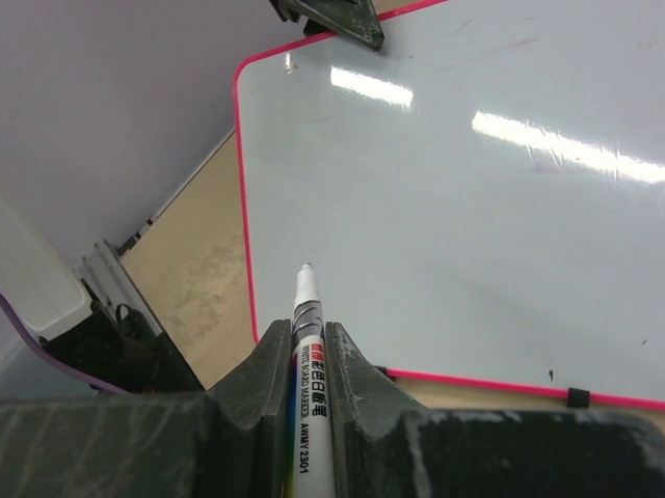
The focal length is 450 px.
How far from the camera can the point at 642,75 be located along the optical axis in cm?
28.4

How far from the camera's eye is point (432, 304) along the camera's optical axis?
366mm

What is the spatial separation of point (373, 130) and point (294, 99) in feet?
0.284

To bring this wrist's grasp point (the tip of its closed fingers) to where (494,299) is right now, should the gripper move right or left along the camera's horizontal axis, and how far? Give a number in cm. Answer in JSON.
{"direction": "right", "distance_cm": 12.8}

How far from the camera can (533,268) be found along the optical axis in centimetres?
32.6

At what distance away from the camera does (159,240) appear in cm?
67.8

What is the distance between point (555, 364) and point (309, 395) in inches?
11.61

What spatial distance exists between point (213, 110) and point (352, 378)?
2.434 feet

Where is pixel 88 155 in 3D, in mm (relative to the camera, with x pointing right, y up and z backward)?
(-368, 142, -665)

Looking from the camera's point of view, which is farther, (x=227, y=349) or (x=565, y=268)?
(x=227, y=349)

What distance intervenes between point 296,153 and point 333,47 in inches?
3.78

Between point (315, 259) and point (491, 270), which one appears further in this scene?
point (315, 259)

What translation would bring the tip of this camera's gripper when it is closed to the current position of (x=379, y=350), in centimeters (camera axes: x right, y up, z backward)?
(4.8, -6.0, -24.6)

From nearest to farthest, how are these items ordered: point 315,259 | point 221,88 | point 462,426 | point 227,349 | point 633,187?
1. point 462,426
2. point 633,187
3. point 315,259
4. point 227,349
5. point 221,88

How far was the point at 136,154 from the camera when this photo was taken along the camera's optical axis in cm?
71.0

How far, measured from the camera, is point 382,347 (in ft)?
1.286

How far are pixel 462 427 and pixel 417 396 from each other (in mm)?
377

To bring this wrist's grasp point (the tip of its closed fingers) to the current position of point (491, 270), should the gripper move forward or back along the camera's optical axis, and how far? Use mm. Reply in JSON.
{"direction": "forward", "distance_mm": 193}

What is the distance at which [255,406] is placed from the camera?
3.06 inches

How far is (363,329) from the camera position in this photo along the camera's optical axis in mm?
400

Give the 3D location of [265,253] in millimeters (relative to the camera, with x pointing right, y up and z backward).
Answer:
(-67, -5, -449)

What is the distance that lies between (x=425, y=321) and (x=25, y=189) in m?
0.600

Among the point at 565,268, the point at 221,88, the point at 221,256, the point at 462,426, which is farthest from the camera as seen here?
the point at 221,88

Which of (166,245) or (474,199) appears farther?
(166,245)

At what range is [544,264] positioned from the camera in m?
0.322

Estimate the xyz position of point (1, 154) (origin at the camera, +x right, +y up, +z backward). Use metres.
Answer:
(-0.451, 0.130, -0.594)

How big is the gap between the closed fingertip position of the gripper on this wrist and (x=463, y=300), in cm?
23.3
